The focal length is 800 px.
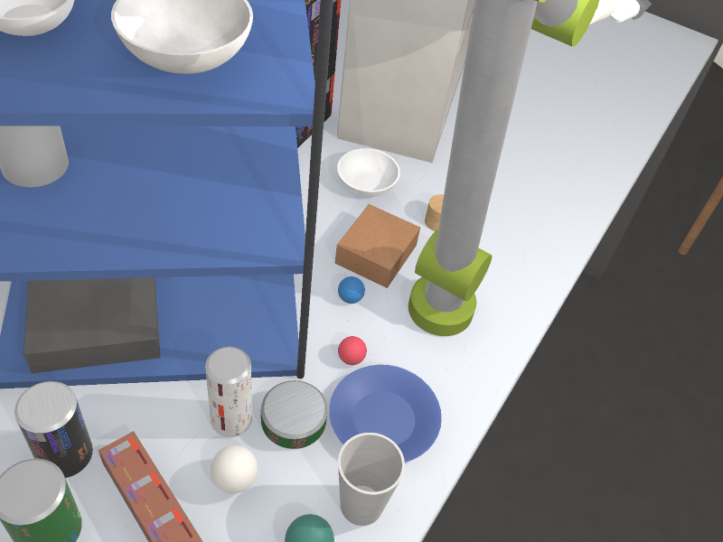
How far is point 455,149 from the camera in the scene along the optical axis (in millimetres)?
881

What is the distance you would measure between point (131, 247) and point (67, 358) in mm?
219

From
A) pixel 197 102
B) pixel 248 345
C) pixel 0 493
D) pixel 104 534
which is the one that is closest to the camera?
pixel 197 102

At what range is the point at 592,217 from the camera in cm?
134.4

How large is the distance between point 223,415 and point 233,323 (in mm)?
174

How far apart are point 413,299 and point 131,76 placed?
0.54m

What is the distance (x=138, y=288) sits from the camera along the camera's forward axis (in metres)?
1.08

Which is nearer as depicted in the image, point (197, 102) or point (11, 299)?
point (197, 102)

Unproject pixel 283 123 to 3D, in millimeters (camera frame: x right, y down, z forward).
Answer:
(-73, -138, 746)

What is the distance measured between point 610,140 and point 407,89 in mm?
434

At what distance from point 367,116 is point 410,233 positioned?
0.26 meters

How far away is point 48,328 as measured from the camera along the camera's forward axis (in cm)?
102.7

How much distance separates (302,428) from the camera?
99.8 centimetres

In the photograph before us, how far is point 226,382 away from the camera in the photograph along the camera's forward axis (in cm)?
91.9

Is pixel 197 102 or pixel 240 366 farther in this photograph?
pixel 240 366

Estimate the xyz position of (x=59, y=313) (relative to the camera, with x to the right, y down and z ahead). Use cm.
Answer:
(-39.6, 5.6, 104.3)

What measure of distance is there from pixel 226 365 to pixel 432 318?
1.080ft

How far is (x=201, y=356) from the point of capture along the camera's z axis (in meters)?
1.08

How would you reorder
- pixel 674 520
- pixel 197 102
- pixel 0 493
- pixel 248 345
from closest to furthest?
pixel 197 102 → pixel 0 493 → pixel 248 345 → pixel 674 520

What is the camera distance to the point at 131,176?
3.194 feet

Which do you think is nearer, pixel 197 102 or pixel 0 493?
pixel 197 102

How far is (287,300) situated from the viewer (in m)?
1.15

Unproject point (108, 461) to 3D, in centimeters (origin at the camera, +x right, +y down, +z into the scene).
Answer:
(-29.9, 22.5, 94.4)
